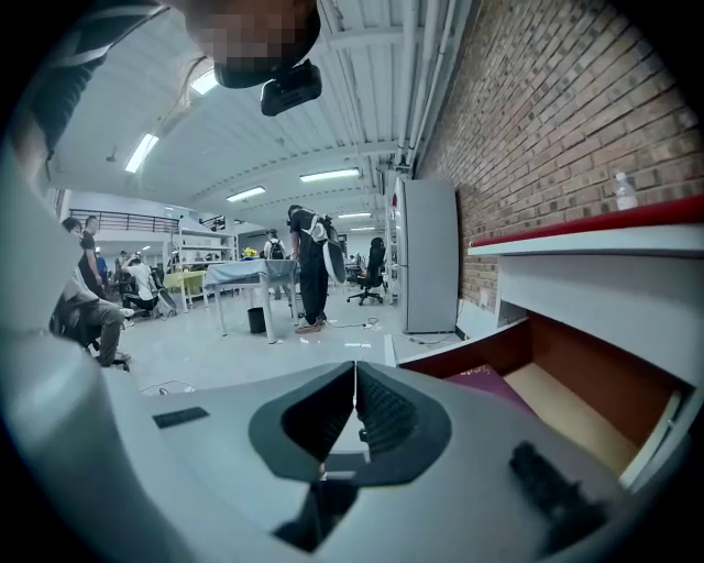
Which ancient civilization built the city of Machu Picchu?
Machu Picchu was built by the Inca civilization.
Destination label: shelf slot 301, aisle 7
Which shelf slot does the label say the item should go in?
The label says it should go in shelf slot 301.
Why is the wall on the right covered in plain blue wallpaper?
The wall on the right isn't covered in blue wallpaper; it is made of brown brick.
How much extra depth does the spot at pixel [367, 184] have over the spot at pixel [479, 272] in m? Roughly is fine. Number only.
2.6
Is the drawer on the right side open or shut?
It is open.
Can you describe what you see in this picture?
A wide-angle view past dark gripper jaws shows a large indoor workspace with several people, cloth-covered tables, a tall grey cabinet or fridge and a brick wall on the right.
